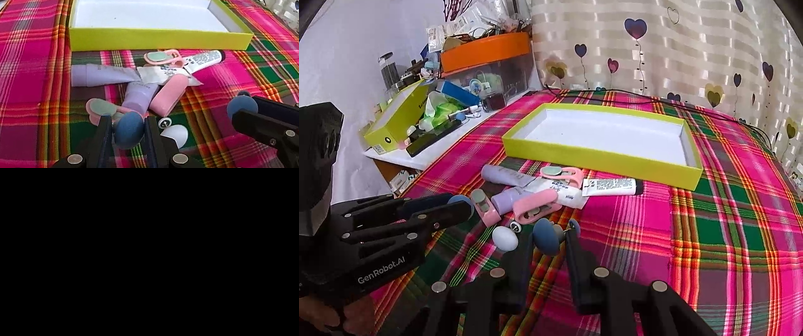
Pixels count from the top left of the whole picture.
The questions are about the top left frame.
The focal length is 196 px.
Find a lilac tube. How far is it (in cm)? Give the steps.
Location: (99, 75)
Edge pixels: (70, 75), (139, 75)
Size in the image = 139 - 70 = 69 px
Physical size: about 7.1 cm
Distance from the camera = focal length * physical size / size in the image = 196 * 7.1 / 69 = 20.2 cm
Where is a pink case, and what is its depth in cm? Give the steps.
Location: (169, 95)
Edge pixels: (161, 88), (178, 100)
Size in the image = sqrt((178 - 161)^2 + (100 - 88)^2) = 21 px
Physical size: about 2.0 cm
Distance from the camera = focal length * physical size / size in the image = 196 * 2.0 / 21 = 18.7 cm
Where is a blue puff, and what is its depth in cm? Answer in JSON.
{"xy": [128, 128], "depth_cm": 11.6}
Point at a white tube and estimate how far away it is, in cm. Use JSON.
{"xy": [204, 58], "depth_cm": 23.8}
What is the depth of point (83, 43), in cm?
23.8
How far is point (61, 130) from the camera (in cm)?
16.5
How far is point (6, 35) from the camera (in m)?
0.258
